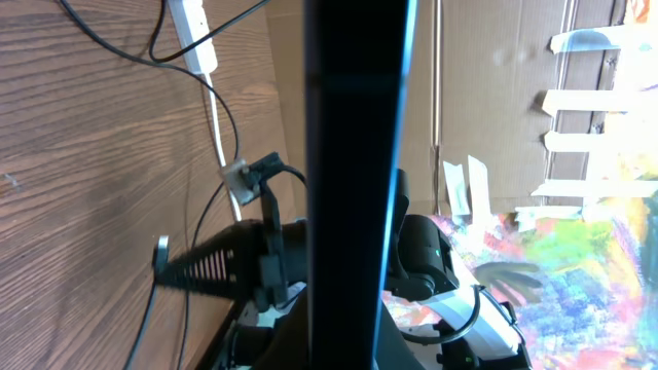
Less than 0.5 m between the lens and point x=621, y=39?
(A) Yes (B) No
(B) No
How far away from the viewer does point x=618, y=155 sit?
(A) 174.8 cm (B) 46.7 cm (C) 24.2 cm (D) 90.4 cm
(D) 90.4 cm
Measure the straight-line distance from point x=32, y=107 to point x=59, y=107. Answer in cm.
2.4 cm.
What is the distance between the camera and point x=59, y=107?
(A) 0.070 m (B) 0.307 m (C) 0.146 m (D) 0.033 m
(B) 0.307 m
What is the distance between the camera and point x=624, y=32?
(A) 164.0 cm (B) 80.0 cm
(B) 80.0 cm
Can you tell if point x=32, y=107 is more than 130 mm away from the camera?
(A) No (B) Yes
(B) Yes
